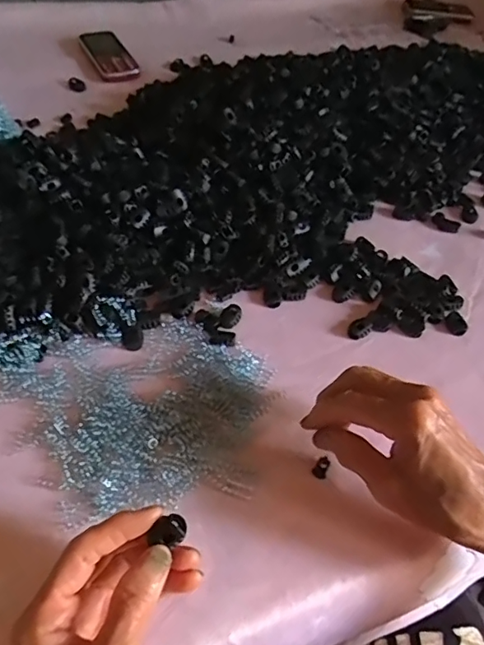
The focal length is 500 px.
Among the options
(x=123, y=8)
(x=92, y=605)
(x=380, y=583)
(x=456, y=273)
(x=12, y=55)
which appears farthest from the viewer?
(x=123, y=8)

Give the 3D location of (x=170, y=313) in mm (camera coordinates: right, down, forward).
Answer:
(-62, -8, 434)

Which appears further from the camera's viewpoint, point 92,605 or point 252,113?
point 252,113

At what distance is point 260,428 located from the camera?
373 mm

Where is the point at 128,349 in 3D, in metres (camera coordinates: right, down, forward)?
(-0.092, 0.022, 0.409)

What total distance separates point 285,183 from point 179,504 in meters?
0.33

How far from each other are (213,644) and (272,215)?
1.170 feet

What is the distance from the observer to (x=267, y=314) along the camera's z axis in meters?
0.44

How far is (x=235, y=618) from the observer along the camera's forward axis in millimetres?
296

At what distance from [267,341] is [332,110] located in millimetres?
297

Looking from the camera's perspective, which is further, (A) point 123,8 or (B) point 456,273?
(A) point 123,8

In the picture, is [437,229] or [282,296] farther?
[437,229]

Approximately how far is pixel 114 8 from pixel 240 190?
516mm

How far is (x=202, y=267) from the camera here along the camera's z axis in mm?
462

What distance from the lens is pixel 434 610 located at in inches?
16.49

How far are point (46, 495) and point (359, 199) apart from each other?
0.42 m

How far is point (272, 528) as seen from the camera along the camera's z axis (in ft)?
1.09

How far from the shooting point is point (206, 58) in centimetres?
72.2

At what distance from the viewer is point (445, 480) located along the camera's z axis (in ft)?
0.90

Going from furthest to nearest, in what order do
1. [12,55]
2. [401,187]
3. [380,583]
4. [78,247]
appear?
[12,55] → [401,187] → [78,247] → [380,583]

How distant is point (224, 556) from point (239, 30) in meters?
0.78

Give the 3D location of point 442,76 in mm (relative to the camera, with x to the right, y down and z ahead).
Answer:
(252, -311, 633)

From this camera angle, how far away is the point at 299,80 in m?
0.57
